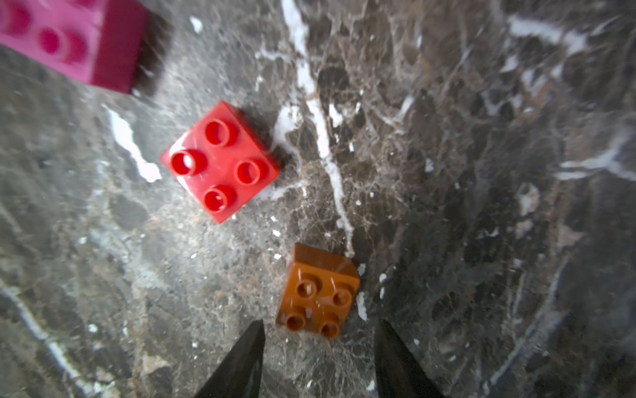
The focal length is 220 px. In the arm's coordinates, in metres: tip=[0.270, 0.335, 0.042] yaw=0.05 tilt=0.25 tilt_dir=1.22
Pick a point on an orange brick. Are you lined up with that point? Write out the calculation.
Orange brick: at (323, 281)
Going straight down, the gripper lands at: (315, 321)
Error right in the image ≈ 0.004 m
Error up in the image ≈ 0.018 m
Image right, in the arm's axes = (cos(yaw), sin(yaw)) = (cos(0.05), sin(0.05)) = (0.999, 0.050)
Image up, in the arm's axes = (-sin(yaw), cos(yaw)) = (-0.050, 0.999)
Move = error right × image right + error up × image up = 0.004 × (0.999, 0.050) + 0.018 × (-0.050, 0.999) = (0.003, 0.018) m
Goal = tip + move = (0.270, 0.335) + (0.003, 0.018) = (0.273, 0.353) m
Distance to move = √(0.003² + 0.018²) = 0.018 m
Lined up (within 0.02 m)? 0.018 < 0.02, so yes
